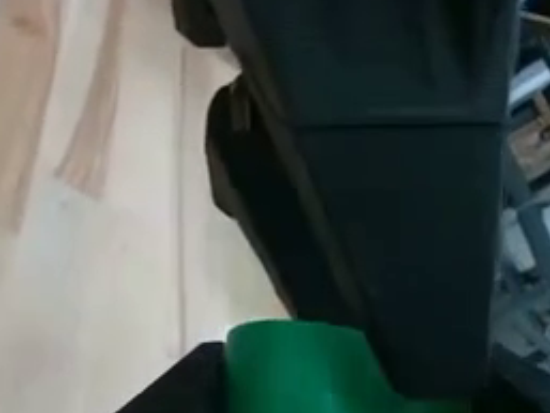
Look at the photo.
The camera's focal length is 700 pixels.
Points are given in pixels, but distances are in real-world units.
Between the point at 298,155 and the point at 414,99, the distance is 16 millimetres.
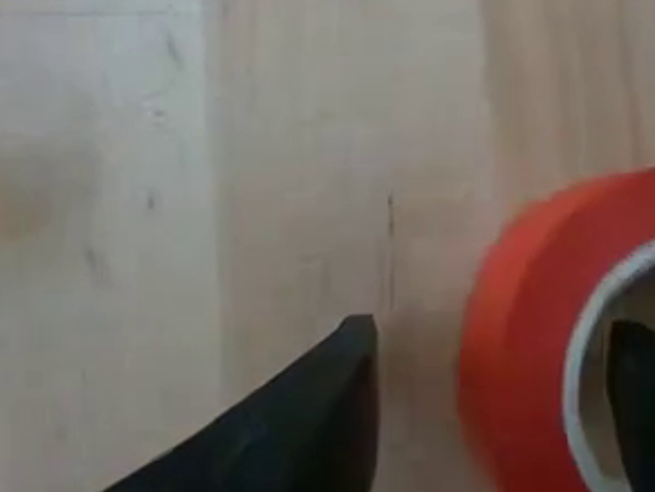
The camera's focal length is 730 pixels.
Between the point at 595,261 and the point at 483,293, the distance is 22 millimetres.
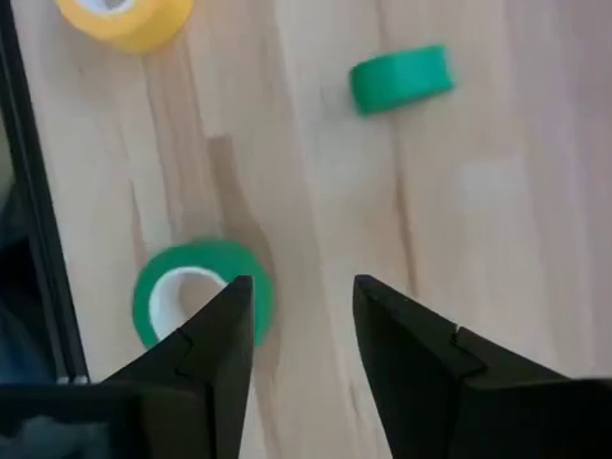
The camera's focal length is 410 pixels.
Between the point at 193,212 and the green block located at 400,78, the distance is 110 millimetres.
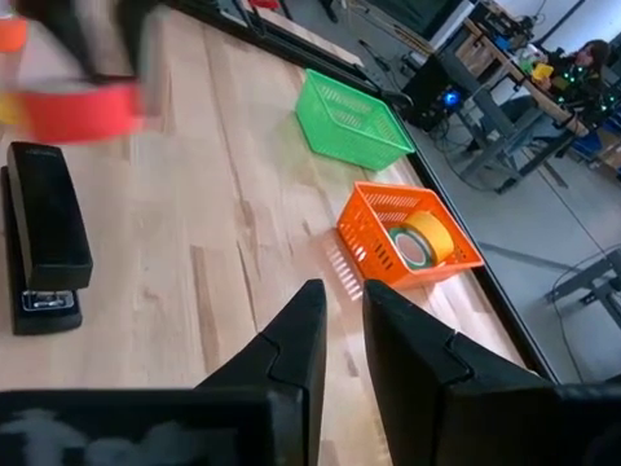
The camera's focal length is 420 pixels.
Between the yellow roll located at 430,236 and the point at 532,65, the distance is 3459 millimetres.
